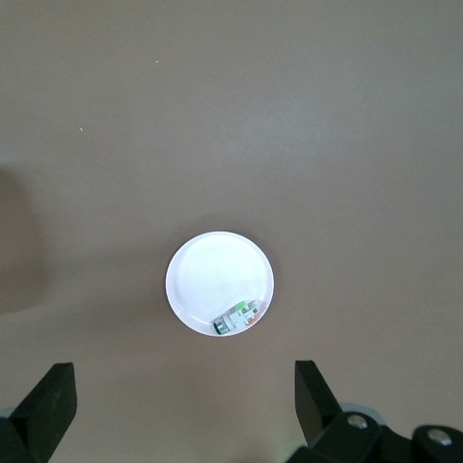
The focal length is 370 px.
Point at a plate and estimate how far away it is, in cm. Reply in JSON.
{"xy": [219, 270], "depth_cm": 64.6}
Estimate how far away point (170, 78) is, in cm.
60.7
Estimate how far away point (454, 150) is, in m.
0.616
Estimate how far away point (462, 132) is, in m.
0.611
